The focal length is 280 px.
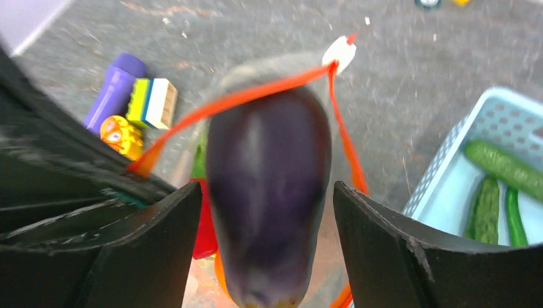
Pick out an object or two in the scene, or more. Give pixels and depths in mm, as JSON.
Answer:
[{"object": "eggplant", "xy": [266, 192], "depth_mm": 128}, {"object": "basket", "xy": [442, 160], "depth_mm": 279}]

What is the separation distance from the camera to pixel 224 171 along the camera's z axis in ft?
0.435

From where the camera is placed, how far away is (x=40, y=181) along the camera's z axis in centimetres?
9.7

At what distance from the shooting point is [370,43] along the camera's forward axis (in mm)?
402

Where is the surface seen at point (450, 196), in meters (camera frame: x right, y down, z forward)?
(0.218, 0.050, 0.332)

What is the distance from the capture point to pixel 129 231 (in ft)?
0.265

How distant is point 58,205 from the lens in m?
0.106

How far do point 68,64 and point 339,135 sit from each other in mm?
456

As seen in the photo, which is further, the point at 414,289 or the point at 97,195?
the point at 97,195

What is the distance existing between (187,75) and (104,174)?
0.349 m

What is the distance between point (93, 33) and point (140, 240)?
1.729 ft

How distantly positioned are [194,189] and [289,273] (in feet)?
0.206

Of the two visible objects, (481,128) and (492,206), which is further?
(481,128)

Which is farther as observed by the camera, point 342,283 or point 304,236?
point 342,283

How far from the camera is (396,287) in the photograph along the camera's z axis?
7.6 centimetres

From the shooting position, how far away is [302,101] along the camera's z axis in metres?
0.136

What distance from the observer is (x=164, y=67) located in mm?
434

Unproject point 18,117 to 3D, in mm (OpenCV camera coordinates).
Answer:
(-79, -12, 86)
